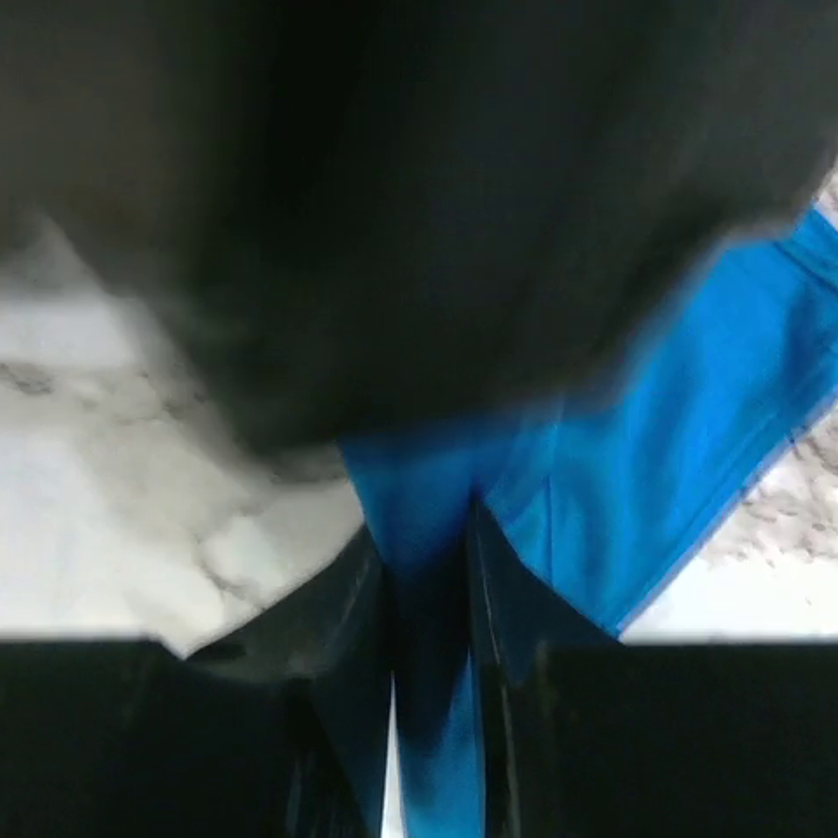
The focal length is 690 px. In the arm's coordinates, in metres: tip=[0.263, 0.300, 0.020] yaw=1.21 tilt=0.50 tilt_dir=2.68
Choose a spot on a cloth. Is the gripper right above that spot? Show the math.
Cloth: pixel (604, 496)
Where the gripper would land: (431, 497)
Error right in the picture: about 0.037 m
Error up in the picture: about 0.003 m
Picture right, in the arm's axes = (cos(yaw), sin(yaw)) = (cos(1.21), sin(1.21)) = (0.353, 0.936)
Picture up, in the arm's axes = (-sin(yaw), cos(yaw)) = (-0.936, 0.353)
Move = error right * picture right + error up * picture up = 0.037 * (0.353, 0.936) + 0.003 * (-0.936, 0.353) = (0.010, 0.036) m
Goal = tip + move = (0.263, 0.300) + (0.010, 0.036) = (0.273, 0.336) m
Distance to move = sqrt(0.010^2 + 0.036^2) = 0.037 m
Lined up (within 0.02 m)? 0.037 >= 0.02, so no
